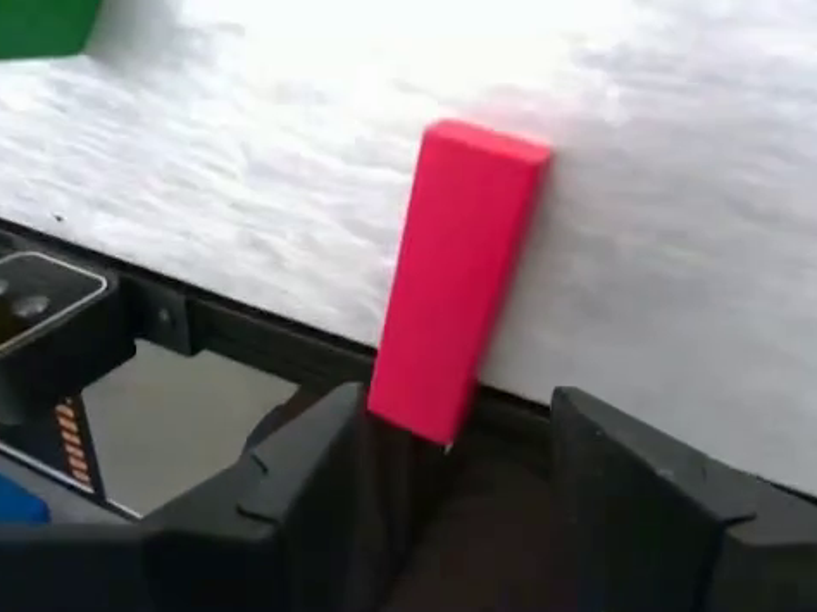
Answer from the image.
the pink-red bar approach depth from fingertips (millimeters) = 24
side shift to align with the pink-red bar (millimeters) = left 1
